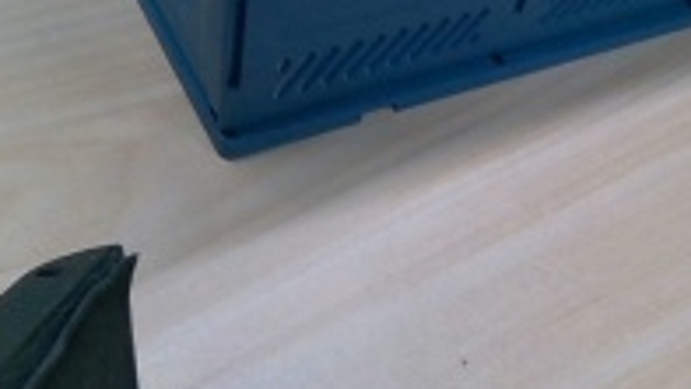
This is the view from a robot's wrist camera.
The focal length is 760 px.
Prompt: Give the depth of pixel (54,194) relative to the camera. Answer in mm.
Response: approximately 174 mm

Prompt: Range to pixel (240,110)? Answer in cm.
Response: approximately 18.2 cm

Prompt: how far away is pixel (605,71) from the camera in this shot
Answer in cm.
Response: approximately 23.5 cm

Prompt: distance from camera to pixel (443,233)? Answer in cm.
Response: approximately 18.9 cm

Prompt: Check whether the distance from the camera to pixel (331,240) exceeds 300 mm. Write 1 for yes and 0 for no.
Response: 0

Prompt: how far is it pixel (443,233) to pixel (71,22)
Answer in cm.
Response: approximately 11.3 cm

